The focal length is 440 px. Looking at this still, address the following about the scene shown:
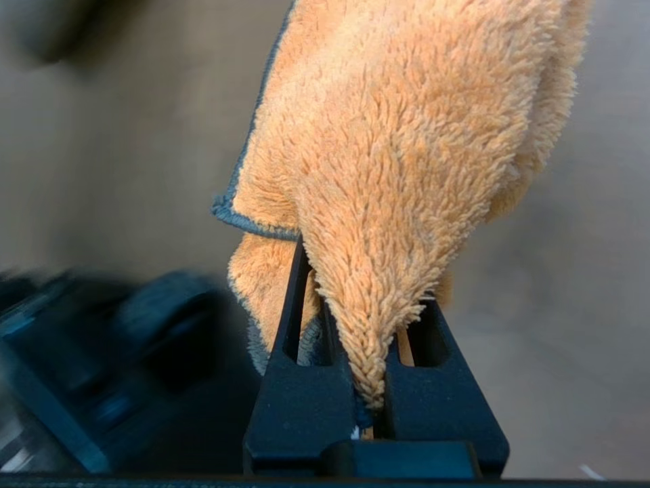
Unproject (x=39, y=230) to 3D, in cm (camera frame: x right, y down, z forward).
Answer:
(-52.0, -2.5, 77.4)

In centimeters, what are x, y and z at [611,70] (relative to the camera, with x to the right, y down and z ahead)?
(18.4, -11.1, 27.9)

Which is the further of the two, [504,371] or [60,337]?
[60,337]

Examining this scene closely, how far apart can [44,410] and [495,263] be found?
417mm

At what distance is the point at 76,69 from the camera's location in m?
0.573

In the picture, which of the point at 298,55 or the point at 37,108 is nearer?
the point at 298,55

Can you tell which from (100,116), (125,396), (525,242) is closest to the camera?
(525,242)

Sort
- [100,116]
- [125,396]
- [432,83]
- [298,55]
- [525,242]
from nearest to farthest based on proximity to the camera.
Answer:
[432,83] < [298,55] < [525,242] < [125,396] < [100,116]

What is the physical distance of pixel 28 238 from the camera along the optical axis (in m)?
0.804

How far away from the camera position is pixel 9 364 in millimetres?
413

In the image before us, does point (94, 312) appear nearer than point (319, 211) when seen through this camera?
No

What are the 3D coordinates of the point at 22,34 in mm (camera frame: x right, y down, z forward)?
(-340, -236, 476)

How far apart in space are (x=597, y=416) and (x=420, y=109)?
0.372m

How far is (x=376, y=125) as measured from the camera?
0.090 meters

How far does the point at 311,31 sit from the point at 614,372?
13.90 inches

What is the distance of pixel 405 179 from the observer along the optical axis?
0.285 feet

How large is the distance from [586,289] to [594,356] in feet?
0.185

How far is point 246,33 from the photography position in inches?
16.47

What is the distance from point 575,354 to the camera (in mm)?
347

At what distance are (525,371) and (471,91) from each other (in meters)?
0.349

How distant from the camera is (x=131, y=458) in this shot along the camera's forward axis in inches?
14.23

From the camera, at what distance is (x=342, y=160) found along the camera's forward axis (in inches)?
3.63
